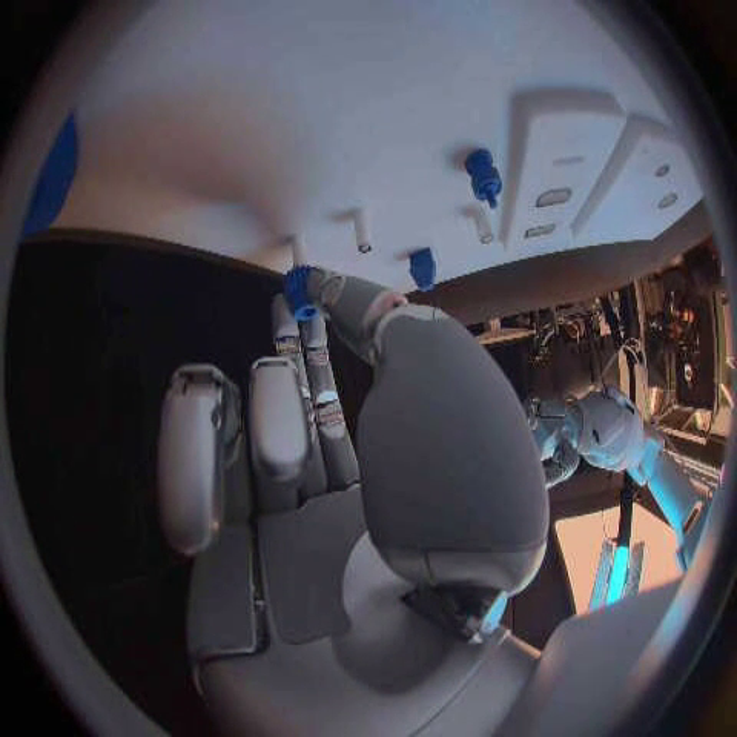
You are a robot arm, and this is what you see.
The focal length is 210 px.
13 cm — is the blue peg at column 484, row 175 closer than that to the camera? Yes.
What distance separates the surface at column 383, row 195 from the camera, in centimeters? Roughly 9.1 cm.
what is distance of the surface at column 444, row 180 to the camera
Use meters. The surface at column 444, row 180 sits about 0.082 m away.
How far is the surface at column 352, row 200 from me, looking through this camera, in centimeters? Roughly 9.1 cm.
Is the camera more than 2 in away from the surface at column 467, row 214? Yes.
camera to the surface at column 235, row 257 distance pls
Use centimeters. It's about 11.0 cm away.
